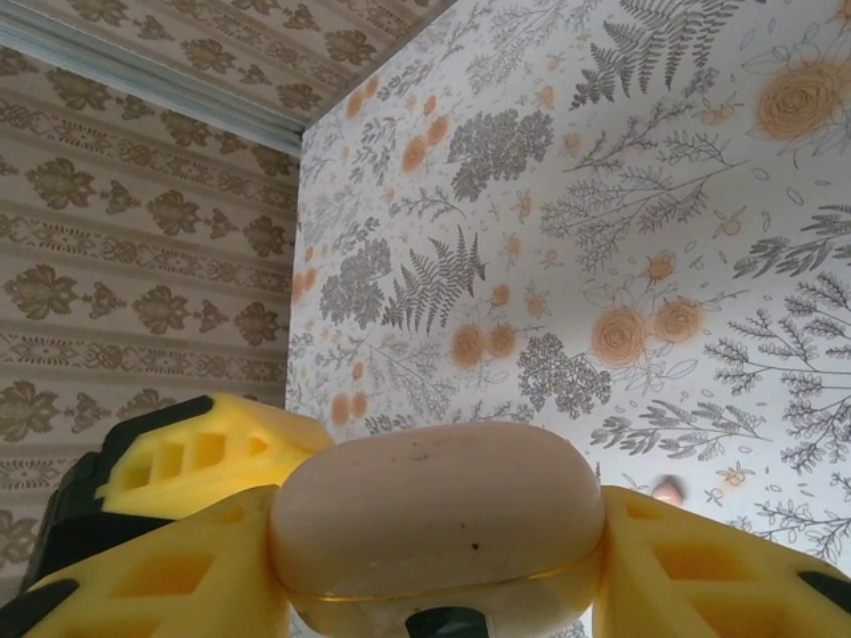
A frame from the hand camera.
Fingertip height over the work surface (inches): 10.5
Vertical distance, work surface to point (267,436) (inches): 10.9
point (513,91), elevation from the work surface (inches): 0.0
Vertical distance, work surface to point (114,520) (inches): 11.8
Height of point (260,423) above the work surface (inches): 10.9
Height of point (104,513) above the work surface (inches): 11.9
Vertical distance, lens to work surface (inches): 13.1
